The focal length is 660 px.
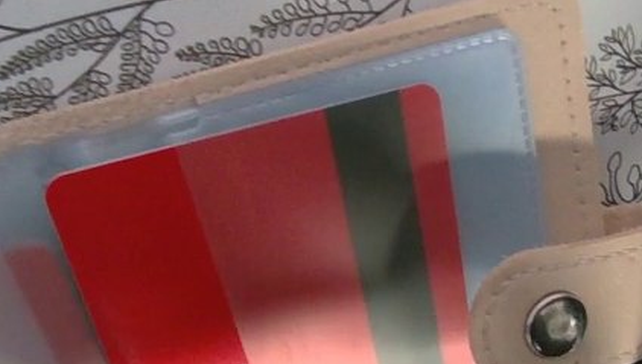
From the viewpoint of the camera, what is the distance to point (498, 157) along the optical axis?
100mm

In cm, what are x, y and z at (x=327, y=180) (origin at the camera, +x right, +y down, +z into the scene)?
(0.1, 0.0, 9.2)

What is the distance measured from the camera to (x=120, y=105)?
0.090 m

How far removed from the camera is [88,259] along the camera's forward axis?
8.9cm

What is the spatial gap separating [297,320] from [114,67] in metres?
0.043

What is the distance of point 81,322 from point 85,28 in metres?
0.039

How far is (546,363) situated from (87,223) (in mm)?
66

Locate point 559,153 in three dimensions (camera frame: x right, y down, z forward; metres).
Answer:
(0.039, -0.005, 0.104)

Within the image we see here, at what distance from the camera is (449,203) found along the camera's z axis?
9.8cm

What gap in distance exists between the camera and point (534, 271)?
0.290ft

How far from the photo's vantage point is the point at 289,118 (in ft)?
0.293

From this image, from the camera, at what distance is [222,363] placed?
0.096 m

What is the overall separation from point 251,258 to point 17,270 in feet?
0.099

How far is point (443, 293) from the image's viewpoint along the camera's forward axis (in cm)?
10.1

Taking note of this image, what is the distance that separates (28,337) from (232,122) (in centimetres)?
4.0

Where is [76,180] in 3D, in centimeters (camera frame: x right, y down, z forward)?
(-3.1, 0.0, 8.6)

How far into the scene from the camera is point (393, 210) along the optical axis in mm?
96

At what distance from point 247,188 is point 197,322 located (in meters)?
0.020
